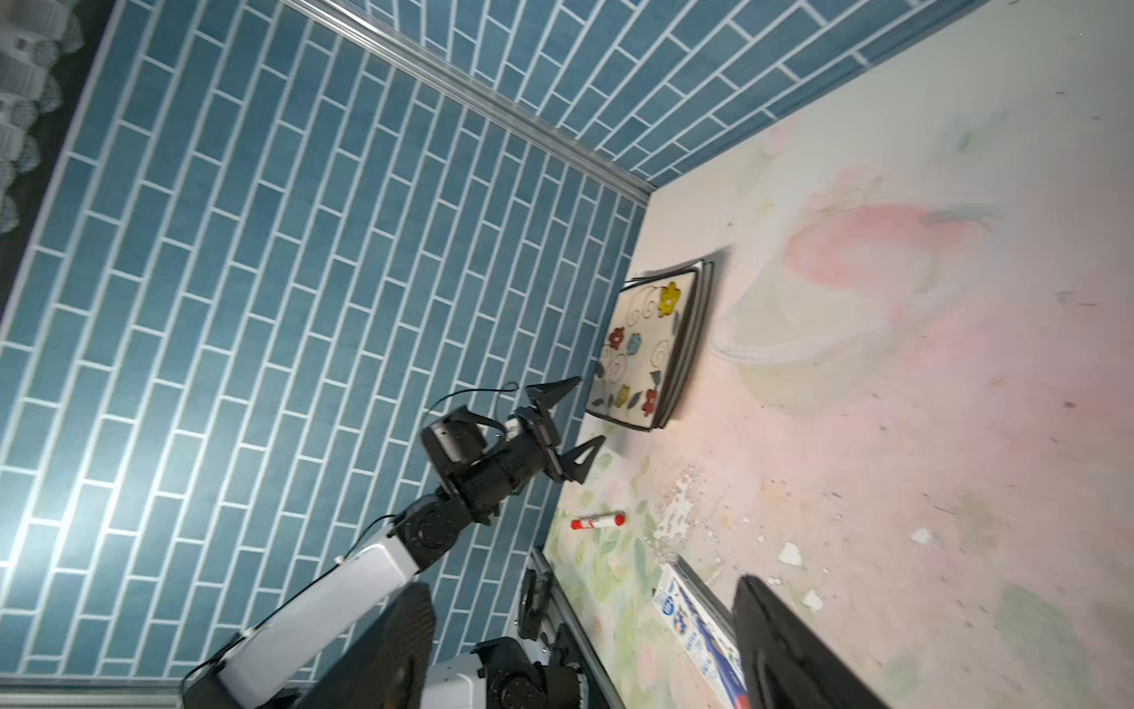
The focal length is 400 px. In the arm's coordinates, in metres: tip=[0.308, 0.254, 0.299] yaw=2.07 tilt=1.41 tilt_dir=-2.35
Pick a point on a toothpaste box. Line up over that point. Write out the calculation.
Toothpaste box: pixel (706, 643)
Going straight down, the gripper lands at: (1076, 689)
Gap right in the image ~ -0.233 m
Gap up in the image ~ 0.061 m
Image right, in the arm's axes = (cos(yaw), sin(yaw)) = (cos(2.07), sin(2.07)) = (-0.479, 0.878)
Image up, in the arm's axes = (-sin(yaw), cos(yaw)) = (-0.878, -0.479)
Move = gap right * image right + gap up * image up = -0.233 * (-0.479, 0.878) + 0.061 * (-0.878, -0.479) = (0.058, -0.234) m
Goal = tip + move = (0.308, 0.254) + (0.058, -0.234) = (0.366, 0.020) m
Length of the move = sqrt(0.058**2 + (-0.234)**2) = 0.241 m
Lined up to begin with (within 0.02 m)? 0.241 >= 0.02, so no
